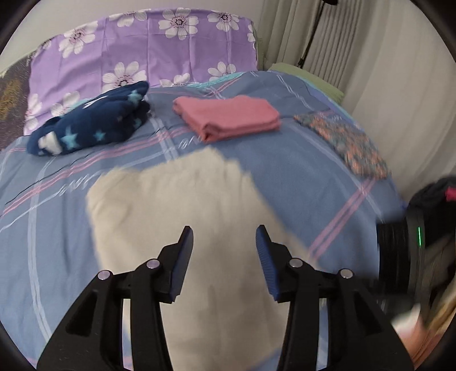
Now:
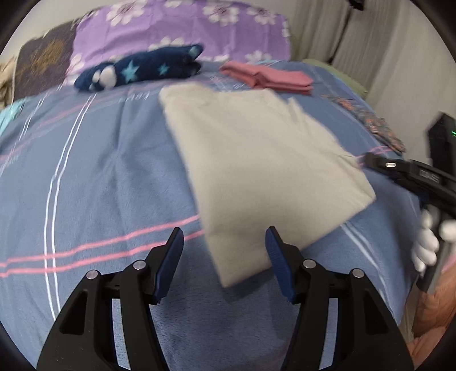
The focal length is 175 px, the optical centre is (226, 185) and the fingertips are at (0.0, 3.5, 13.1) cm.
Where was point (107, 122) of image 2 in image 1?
[56, 224]
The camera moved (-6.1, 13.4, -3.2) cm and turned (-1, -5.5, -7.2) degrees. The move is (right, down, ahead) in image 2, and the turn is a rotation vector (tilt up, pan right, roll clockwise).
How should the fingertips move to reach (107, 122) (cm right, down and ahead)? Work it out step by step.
In image 1: (56, 224)
Lens distortion: too large to triangulate
Depth by eye ≈ 21.4 cm
Right of the camera ≈ -18.4 cm
Down from the camera ≈ -9.8 cm
Offset = (right, down, depth) - fingertips = (-18.4, -9.8, 21.4) - (0.0, 3.5, 13.1) = (-18.4, -13.3, 8.3) cm
Between the fingers? no
